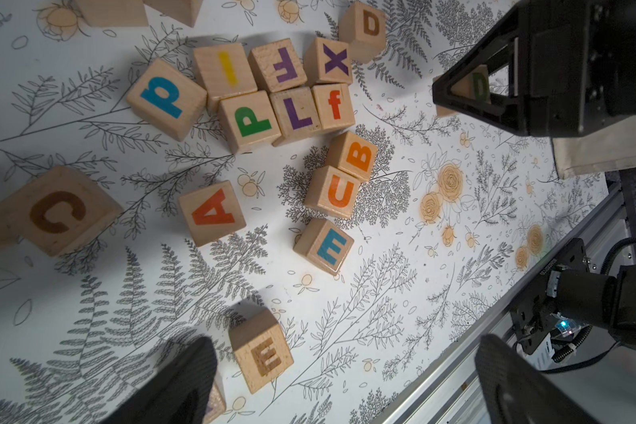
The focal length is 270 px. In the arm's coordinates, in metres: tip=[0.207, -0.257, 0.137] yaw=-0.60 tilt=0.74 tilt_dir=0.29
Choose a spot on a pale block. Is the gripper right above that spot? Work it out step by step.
Pale block: at (257, 338)
Where the gripper would land: (261, 279)
Error right in the image ≈ -0.009 m
Error up in the image ≈ -0.028 m
Image right, in the arm's axes = (cos(yaw), sin(yaw)) = (cos(-0.60), sin(-0.60)) = (0.825, -0.565)
Image up, in the arm's axes = (-sin(yaw), cos(yaw)) = (0.565, 0.825)
Move = error right × image right + error up × image up = -0.009 × (0.825, -0.565) + (-0.028) × (0.565, 0.825) = (-0.023, -0.018) m
Target = tip + move = (0.207, -0.257) + (-0.023, -0.018) = (0.184, -0.275) m
Distance to move = √((-0.023)² + (-0.018)²) = 0.029 m
Lined up (within 0.02 m)? 0.029 ≥ 0.02, so no
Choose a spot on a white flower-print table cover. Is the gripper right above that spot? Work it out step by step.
White flower-print table cover: at (67, 328)
Where the gripper would land: (261, 279)
Error right in the image ≈ -0.104 m
Error up in the image ≈ -0.014 m
Image right, in the arm's axes = (cos(yaw), sin(yaw)) = (cos(-0.60), sin(-0.60)) = (0.825, -0.565)
Image up, in the arm's axes = (-sin(yaw), cos(yaw)) = (0.565, 0.825)
Move = error right × image right + error up × image up = -0.104 × (0.825, -0.565) + (-0.014) × (0.565, 0.825) = (-0.094, 0.047) m
Target = tip + move = (0.207, -0.257) + (-0.094, 0.047) = (0.113, -0.210) m
Distance to move = √((-0.094)² + 0.047²) = 0.105 m
Lined up (within 0.02 m)? 0.105 ≥ 0.02, so no
